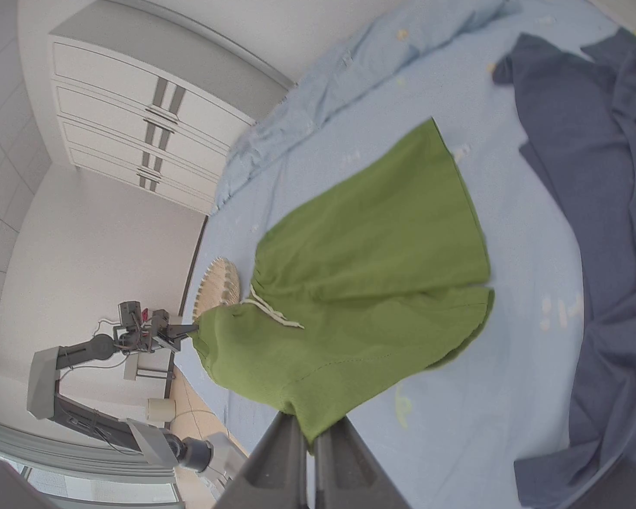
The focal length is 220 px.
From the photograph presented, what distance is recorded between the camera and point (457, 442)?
16.2cm

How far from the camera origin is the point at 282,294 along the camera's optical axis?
428 millimetres

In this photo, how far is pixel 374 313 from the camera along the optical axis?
0.899 ft

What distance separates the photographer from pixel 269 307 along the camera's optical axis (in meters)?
0.44

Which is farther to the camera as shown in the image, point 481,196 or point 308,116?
point 308,116

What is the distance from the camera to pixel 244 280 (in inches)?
25.43

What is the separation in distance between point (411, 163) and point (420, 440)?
36.8cm

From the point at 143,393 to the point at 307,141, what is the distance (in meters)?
3.72

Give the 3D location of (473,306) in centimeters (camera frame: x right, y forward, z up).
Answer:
(16.3, 20.4, -4.9)

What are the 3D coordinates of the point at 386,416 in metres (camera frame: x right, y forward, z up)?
(0.089, 0.230, -0.196)

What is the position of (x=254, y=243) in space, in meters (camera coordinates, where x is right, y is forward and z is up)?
(-0.196, 0.688, 0.037)

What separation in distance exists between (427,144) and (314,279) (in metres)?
0.27

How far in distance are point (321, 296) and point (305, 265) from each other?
0.06 meters

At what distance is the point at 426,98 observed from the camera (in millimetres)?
369

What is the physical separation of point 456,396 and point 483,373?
0.04m

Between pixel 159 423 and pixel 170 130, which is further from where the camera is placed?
pixel 159 423

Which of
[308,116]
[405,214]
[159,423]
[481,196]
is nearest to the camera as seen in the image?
[481,196]

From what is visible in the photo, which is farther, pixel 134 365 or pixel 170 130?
pixel 134 365

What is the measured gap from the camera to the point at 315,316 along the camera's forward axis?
1.122 ft

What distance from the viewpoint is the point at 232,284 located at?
0.59 m

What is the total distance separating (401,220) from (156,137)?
74.28 inches

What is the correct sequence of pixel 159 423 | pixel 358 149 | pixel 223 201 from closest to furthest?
pixel 358 149
pixel 223 201
pixel 159 423

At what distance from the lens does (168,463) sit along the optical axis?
0.966 feet
